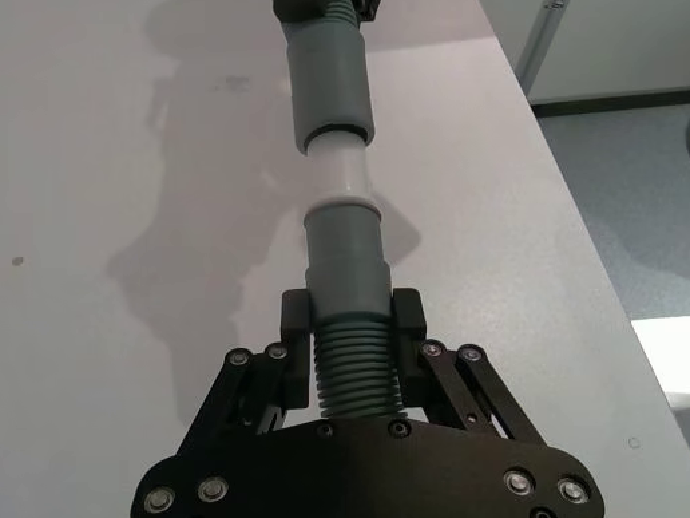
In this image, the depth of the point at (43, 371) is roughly 22.8 centimeters.
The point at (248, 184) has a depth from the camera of 29.3 centimeters.
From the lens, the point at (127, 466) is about 21.2 centimeters away.
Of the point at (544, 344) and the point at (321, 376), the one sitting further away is the point at (544, 344).
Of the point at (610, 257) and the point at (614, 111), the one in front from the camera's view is the point at (610, 257).
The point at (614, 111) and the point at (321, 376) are 166.9 centimeters apart.
